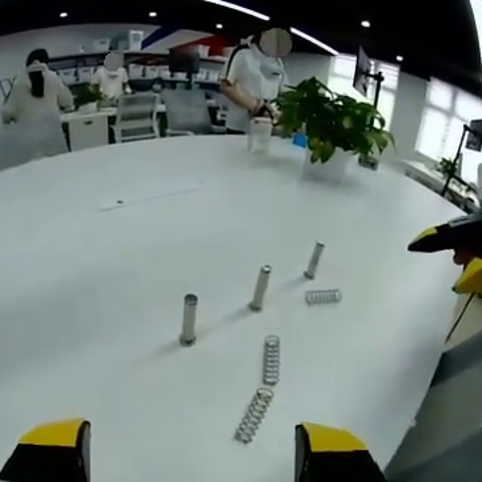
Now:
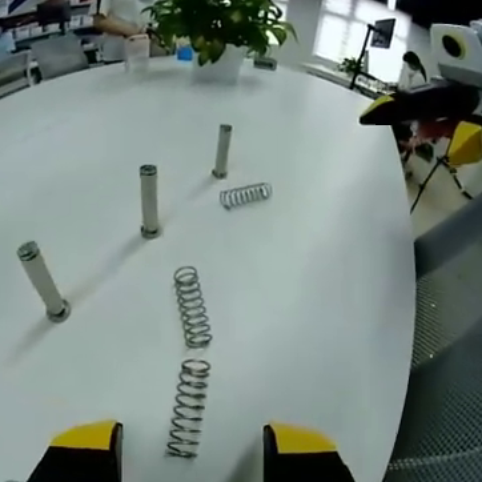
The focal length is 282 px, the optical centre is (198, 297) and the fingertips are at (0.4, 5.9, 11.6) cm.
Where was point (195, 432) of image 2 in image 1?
[253, 430]
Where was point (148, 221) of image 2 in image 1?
[256, 301]
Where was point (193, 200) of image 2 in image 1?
[287, 291]
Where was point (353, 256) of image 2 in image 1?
[384, 358]
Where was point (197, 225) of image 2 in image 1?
[286, 311]
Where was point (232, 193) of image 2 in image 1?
[314, 293]
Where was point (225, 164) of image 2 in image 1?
[315, 268]
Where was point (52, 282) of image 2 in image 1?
[194, 321]
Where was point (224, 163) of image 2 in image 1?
[314, 267]
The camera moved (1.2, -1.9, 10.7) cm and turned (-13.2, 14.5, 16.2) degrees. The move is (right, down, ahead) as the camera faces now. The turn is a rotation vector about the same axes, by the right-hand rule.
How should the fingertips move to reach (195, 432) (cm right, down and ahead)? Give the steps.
Match in image 1: (253, 430)
Lens distortion: large, but it has little effect on this depth
With the camera's turn undone = (253, 430) rotated by (13.2, -14.5, -16.2) degrees = (203, 347)
Parallax in y = 347 − 432 = -85 px
Pixels from centre = 347 − 297 = 50 px
Depth = (focal length × move down − pixels from centre × move ahead) / parallax = (282 × (-1.9) − 50 × 10.7) / (-85) = (-535.8 − 535) / (-85) = -1070.8 / (-85) = 12.6 cm
Right of the camera ≈ -0.1 cm
Down from the camera ≈ 6.6 cm
Offset = (right, down, depth) − fingertips = (-0.1, 6.6, 12.6) − (0.4, 5.9, 11.6) = (-0.5, 0.7, 1.0) cm
Between the fingers? maybe
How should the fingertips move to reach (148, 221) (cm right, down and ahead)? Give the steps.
Match in image 1: (256, 301)
Lens distortion: too large to triangulate
Estimated depth ≈ 20.2 cm
Right of the camera ≈ -3.7 cm
Down from the camera ≈ -5.7 cm
Offset = (right, down, depth) − fingertips = (-3.7, -5.7, 20.2) − (0.4, 5.9, 11.6) = (-4.1, -11.6, 8.6) cm
Between the fingers? no
